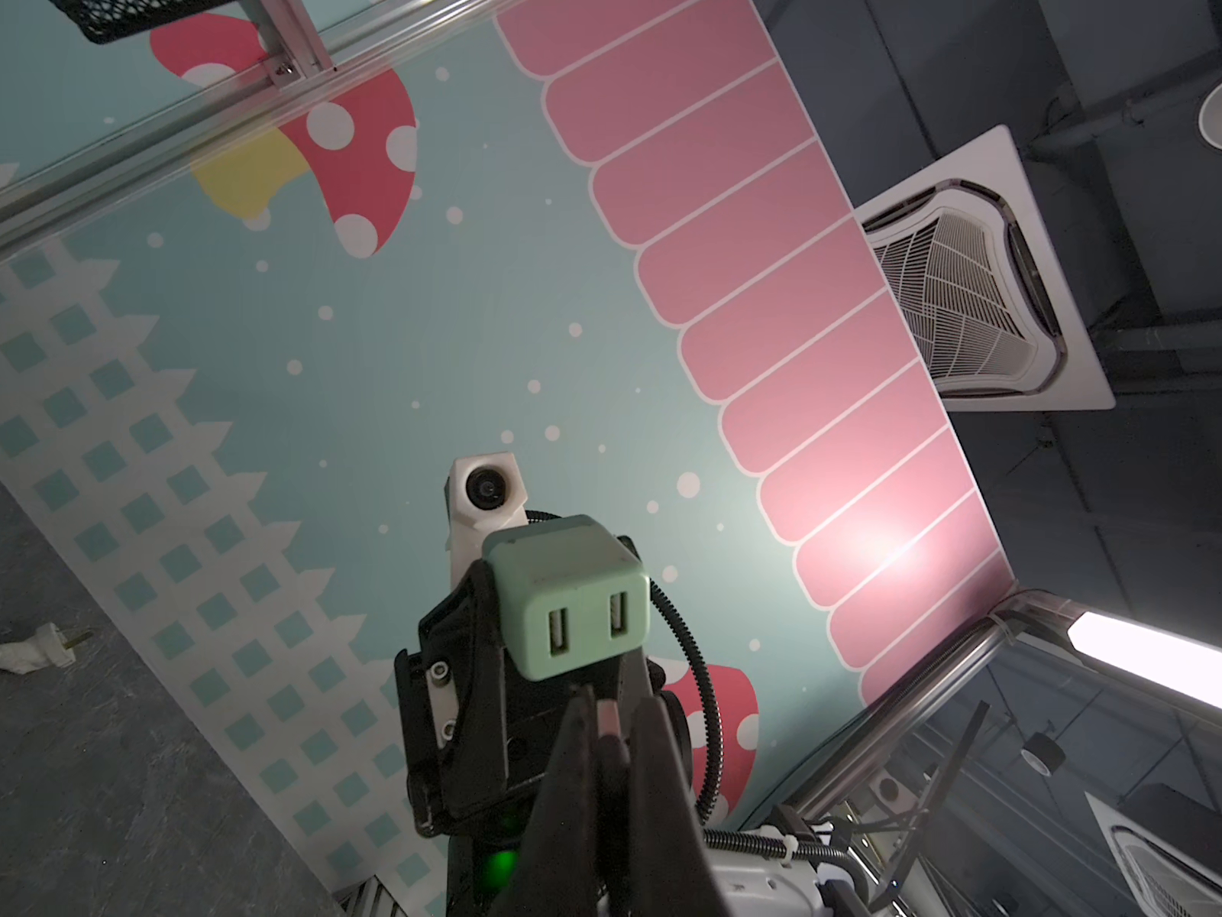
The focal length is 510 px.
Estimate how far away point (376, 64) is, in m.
0.559
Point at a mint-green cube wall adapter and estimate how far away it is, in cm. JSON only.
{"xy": [571, 596], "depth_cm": 15.0}
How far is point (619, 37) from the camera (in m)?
0.612
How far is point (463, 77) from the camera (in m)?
0.582
